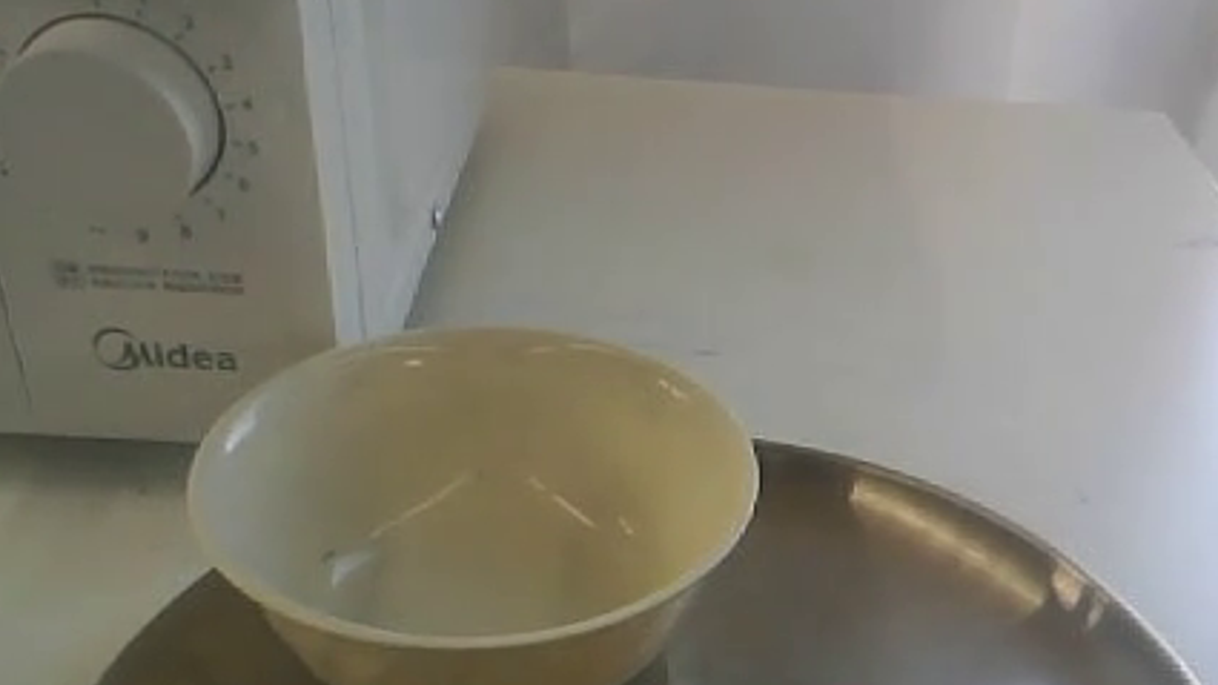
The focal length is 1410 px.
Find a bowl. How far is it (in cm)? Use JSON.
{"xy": [477, 523], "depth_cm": 36.0}
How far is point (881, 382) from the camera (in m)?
0.47
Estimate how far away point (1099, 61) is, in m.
0.83
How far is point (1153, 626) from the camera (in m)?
0.36
